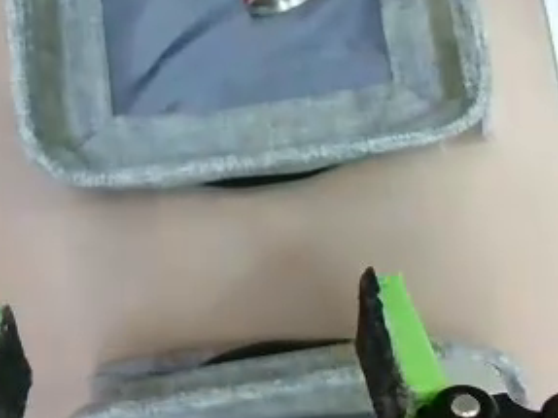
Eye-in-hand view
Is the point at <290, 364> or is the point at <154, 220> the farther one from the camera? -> the point at <154, 220>
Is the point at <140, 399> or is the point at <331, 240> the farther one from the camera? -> the point at <331, 240>
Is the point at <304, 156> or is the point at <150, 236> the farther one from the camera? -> the point at <150, 236>
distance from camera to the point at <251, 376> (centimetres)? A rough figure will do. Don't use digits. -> thirty-one centimetres
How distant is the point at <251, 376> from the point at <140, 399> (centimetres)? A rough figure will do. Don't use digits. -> five centimetres
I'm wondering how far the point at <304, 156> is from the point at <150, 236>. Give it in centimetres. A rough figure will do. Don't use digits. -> thirteen centimetres
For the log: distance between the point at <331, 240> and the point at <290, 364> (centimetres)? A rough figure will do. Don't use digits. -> nine centimetres
